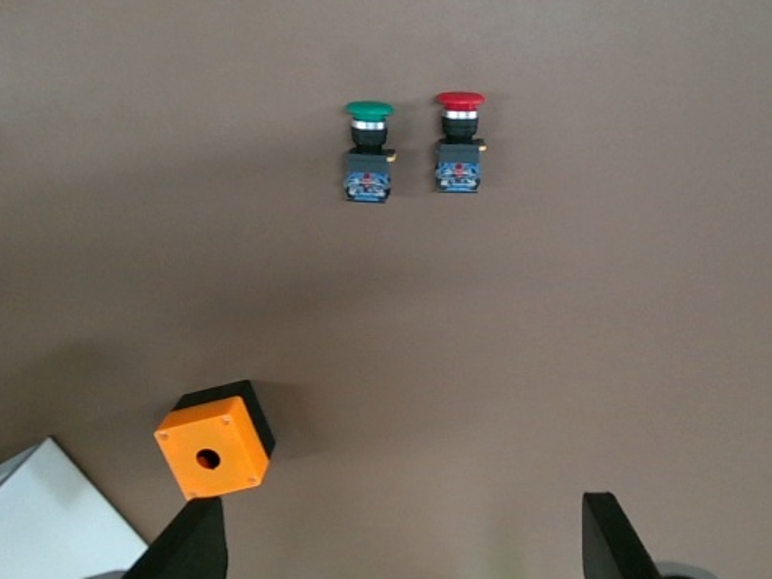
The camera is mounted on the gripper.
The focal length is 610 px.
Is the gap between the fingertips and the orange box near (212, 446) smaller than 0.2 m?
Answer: Nope
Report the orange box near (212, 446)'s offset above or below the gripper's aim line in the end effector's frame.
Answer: Down 0.127 m
